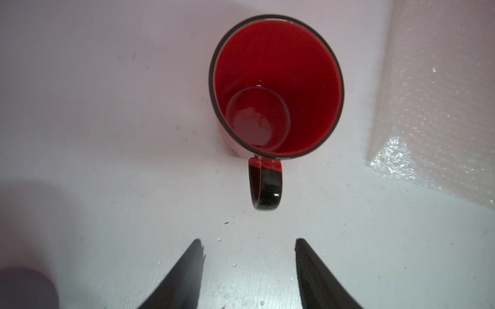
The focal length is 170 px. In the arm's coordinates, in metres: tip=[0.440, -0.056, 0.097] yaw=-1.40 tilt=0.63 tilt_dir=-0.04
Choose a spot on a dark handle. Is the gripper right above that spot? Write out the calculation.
Dark handle: at (265, 169)
Where the gripper would land: (235, 216)
Offset right in the image ~ 0.013 m
Offset up in the image ~ 0.042 m
Image right, in the arm's axes = (cos(yaw), sin(yaw)) = (cos(-1.40), sin(-1.40)) = (0.170, -0.985)
Image up, in the arm's axes = (-sin(yaw), cos(yaw)) = (0.985, 0.170)
Move = offset right * image right + offset up * image up = 0.013 * (0.170, -0.985) + 0.042 * (0.985, 0.170) = (0.044, -0.006) m
New position = tip + move = (0.440, -0.056) + (0.044, -0.006) = (0.484, -0.062) m
Distance to move = sqrt(0.044**2 + (-0.006)**2) = 0.044 m
Lined up (within 0.02 m)? 0.044 >= 0.02, so no
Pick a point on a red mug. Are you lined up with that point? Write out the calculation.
Red mug: at (275, 83)
Where the gripper would land: (235, 216)
Offset right in the image ~ 0.038 m
Offset up in the image ~ 0.126 m
Image right, in the arm's axes = (cos(yaw), sin(yaw)) = (cos(-1.40), sin(-1.40)) = (0.170, -0.985)
Image up, in the arm's axes = (-sin(yaw), cos(yaw)) = (0.985, 0.170)
Move = offset right * image right + offset up * image up = 0.038 * (0.170, -0.985) + 0.126 * (0.985, 0.170) = (0.131, -0.016) m
New position = tip + move = (0.440, -0.056) + (0.131, -0.016) = (0.571, -0.072) m
Distance to move = sqrt(0.131**2 + (-0.016)**2) = 0.132 m
Lined up (within 0.02 m)? 0.132 >= 0.02, so no
